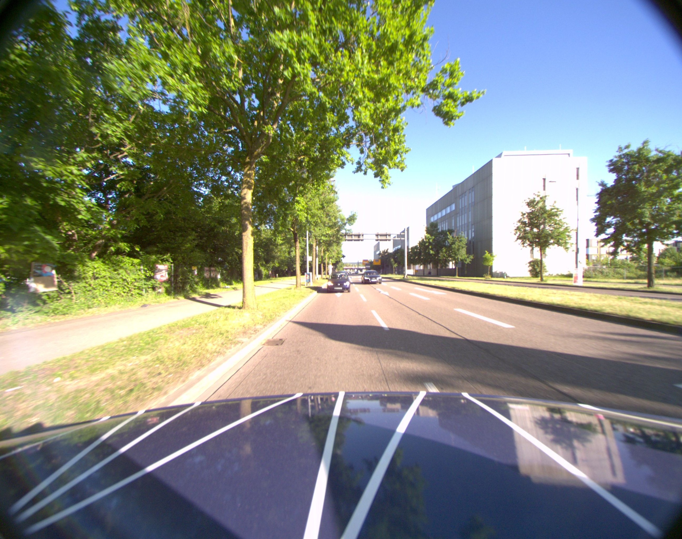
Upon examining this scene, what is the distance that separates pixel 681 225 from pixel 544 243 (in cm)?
1122

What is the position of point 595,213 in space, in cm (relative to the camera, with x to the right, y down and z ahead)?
(2290, -527, 2166)

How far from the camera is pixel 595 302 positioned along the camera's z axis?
926 centimetres

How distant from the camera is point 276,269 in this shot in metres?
55.5

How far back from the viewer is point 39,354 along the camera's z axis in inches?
182

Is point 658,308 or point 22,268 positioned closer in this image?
point 22,268

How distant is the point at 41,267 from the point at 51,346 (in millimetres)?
3079

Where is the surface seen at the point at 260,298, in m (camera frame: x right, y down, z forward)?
(-4.50, 1.43, 13.14)

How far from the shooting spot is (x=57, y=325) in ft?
22.0

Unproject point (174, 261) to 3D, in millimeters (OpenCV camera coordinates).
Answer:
(-10183, -619, 14512)

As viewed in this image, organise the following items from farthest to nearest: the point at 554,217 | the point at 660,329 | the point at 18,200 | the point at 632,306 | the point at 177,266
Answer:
the point at 554,217 → the point at 177,266 → the point at 632,306 → the point at 18,200 → the point at 660,329

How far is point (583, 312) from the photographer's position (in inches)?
291

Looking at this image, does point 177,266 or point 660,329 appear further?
point 177,266

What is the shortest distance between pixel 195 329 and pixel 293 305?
4413 mm

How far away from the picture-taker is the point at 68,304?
749cm

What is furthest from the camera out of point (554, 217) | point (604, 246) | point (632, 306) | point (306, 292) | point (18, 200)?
point (554, 217)

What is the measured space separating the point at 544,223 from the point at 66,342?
36.6 metres

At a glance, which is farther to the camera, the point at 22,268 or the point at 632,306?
the point at 632,306

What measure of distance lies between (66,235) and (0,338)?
569 cm

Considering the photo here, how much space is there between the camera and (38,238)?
19.5 feet

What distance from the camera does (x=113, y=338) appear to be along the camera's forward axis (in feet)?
19.0

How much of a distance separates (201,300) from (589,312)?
15.6 m

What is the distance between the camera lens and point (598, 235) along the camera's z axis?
2151 cm
